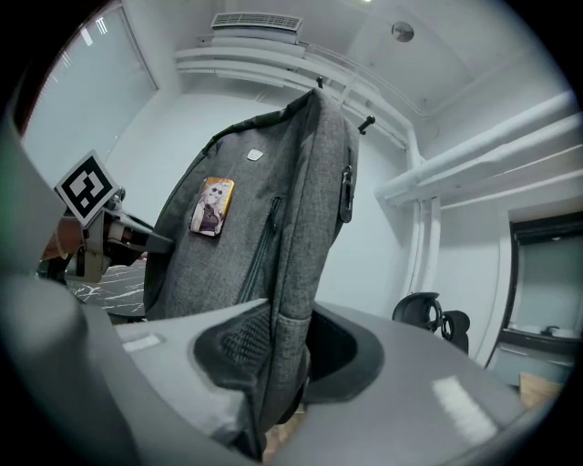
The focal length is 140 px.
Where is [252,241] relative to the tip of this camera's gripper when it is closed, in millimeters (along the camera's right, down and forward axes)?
(-31, -43, 24)

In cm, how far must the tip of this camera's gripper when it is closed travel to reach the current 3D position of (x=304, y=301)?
3.0

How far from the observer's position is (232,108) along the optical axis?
3.652ft

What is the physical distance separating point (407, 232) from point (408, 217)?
0.682ft

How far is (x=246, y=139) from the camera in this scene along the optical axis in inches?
7.48

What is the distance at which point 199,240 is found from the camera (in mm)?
145

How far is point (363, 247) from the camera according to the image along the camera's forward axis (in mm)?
1247

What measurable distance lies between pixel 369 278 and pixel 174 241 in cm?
148.4

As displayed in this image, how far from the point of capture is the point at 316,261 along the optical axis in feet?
0.282

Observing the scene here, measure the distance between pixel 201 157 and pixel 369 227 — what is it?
1442 mm

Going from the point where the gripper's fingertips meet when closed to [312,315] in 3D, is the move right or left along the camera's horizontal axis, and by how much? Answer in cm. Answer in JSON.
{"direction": "right", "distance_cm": 2.1}

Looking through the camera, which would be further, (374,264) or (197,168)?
(374,264)

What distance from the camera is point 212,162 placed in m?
0.198

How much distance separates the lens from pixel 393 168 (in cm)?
146.6

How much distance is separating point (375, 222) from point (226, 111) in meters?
1.978

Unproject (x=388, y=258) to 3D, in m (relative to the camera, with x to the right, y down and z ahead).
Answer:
(1.049, 0.299, 1.303)

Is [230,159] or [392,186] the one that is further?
[392,186]

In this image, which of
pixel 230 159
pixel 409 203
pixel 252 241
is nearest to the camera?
pixel 252 241

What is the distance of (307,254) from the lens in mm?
87

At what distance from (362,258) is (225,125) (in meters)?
1.880

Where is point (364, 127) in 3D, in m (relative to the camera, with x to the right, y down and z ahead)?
(0.181, -0.258, 0.270)

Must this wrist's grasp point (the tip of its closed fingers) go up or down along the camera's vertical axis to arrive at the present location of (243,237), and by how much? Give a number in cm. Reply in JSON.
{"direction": "up", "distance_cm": 4.7}

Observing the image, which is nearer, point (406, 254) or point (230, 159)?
point (230, 159)

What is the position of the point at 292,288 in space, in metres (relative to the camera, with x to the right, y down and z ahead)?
(0.001, 0.037, 0.084)

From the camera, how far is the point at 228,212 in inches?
5.68

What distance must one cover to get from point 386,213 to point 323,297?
113.5cm

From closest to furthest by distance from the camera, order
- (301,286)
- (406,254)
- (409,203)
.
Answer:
(301,286)
(409,203)
(406,254)
